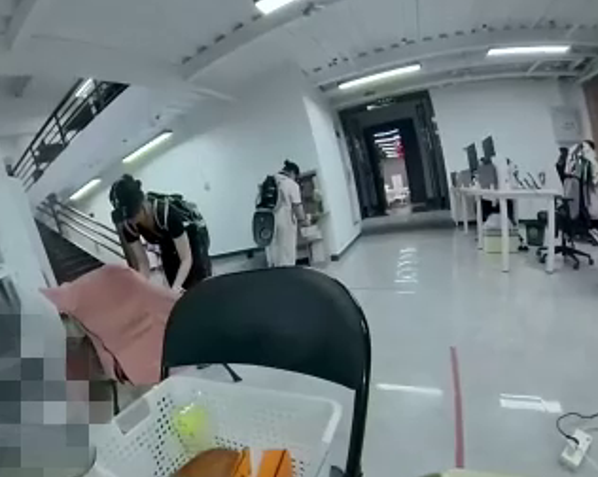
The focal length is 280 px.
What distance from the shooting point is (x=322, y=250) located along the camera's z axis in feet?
13.72

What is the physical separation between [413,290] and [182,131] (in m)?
4.17

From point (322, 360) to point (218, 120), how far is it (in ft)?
15.41

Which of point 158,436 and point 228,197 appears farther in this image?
point 228,197

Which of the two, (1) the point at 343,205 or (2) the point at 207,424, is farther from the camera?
(1) the point at 343,205

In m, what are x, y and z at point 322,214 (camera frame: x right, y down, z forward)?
(0.323, -0.322, 4.236)

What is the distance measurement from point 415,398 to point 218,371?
112.8 centimetres

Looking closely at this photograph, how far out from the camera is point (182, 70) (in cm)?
329.1

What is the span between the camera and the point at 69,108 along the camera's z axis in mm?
4208

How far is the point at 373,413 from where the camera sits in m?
1.16

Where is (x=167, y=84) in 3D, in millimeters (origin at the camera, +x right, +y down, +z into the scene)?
(-1314, -1849, 3085)

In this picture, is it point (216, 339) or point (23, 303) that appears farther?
point (23, 303)

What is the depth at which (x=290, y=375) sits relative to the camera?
5.109 feet

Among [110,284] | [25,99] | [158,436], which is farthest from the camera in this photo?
[25,99]

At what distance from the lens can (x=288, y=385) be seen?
1.45 m

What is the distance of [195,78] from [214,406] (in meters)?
3.92

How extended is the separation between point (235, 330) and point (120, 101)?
4.43 meters

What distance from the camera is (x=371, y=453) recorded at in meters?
0.93

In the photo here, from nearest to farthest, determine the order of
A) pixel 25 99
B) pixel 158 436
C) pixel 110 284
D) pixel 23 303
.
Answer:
pixel 158 436 < pixel 110 284 < pixel 23 303 < pixel 25 99

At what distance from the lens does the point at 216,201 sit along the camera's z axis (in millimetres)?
4707

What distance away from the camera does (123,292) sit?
89.3 centimetres

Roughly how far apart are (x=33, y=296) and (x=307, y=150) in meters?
3.77

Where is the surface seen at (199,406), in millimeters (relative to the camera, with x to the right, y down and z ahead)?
(-163, 295, 430)
